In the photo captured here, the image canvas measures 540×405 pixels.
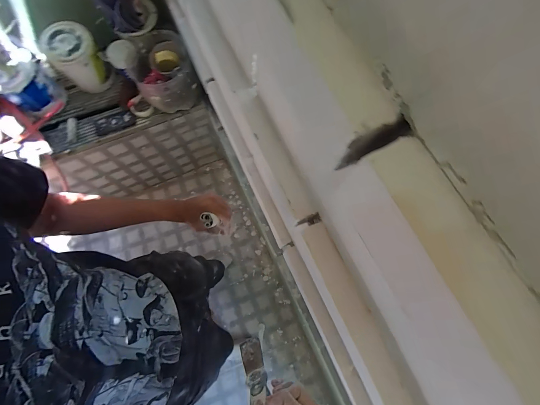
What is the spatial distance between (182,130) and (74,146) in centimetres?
44.1

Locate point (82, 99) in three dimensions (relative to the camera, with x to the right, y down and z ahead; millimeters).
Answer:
(-813, -445, 1105)

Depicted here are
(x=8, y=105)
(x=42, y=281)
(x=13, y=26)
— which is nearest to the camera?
(x=42, y=281)

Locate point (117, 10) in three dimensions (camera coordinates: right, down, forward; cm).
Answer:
(-52.7, -66.4, 88.3)

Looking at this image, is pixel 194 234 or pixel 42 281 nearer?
pixel 42 281

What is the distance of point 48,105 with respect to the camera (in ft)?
3.371

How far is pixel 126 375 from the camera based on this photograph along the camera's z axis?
313 mm

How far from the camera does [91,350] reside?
28.7 centimetres

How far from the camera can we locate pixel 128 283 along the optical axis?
0.408 m

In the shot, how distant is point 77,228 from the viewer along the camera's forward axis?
46.9 centimetres

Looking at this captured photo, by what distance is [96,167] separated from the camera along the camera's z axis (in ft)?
3.868

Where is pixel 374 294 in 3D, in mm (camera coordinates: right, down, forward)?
(150, 132, 368)

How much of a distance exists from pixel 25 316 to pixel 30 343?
0.023 metres

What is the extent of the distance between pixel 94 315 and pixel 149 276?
0.151 m

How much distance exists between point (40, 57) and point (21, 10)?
0.158 meters

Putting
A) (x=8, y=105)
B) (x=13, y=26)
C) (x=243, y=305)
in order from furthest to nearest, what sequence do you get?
(x=243, y=305) → (x=8, y=105) → (x=13, y=26)

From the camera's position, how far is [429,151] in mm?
178

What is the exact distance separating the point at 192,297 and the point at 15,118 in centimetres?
110.7

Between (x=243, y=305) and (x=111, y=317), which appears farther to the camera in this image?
(x=243, y=305)

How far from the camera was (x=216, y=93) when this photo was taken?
2.929ft

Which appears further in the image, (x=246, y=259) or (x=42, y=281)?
(x=246, y=259)

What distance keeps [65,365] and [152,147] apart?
1138mm

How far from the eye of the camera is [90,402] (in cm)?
26.6
